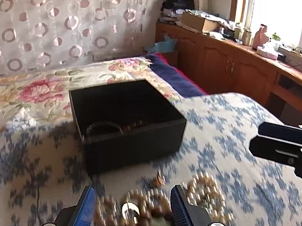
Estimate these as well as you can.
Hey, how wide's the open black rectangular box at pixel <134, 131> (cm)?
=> Approximately 14.4 cm
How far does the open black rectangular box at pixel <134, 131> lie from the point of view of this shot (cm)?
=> Approximately 20.8 cm
